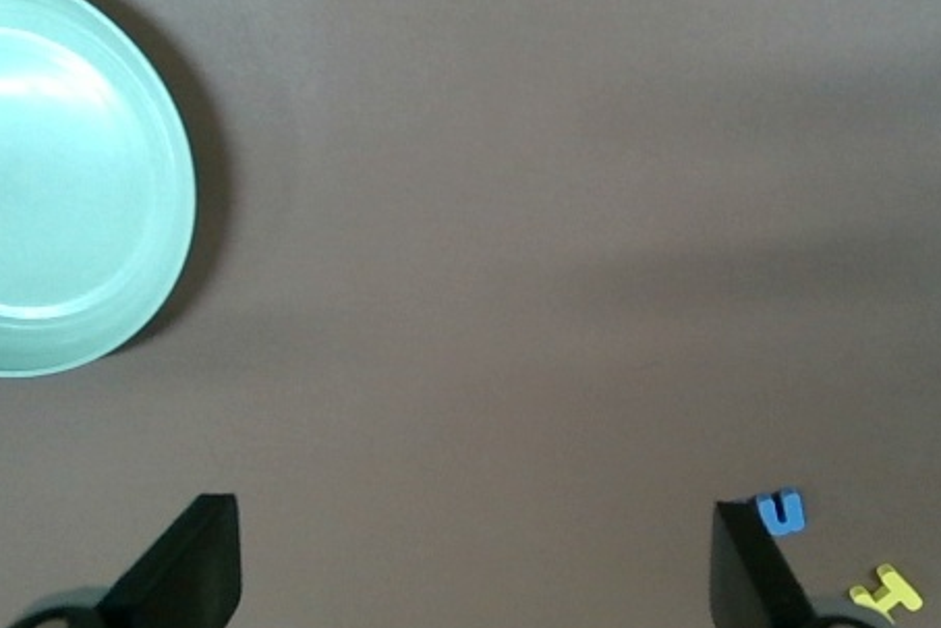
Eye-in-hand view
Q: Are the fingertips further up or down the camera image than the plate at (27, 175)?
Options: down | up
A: down
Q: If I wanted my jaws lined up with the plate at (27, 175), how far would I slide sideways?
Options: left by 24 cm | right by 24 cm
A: left by 24 cm
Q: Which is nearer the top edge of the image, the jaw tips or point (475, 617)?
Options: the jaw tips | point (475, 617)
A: the jaw tips
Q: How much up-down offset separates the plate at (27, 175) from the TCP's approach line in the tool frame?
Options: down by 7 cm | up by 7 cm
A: up by 7 cm
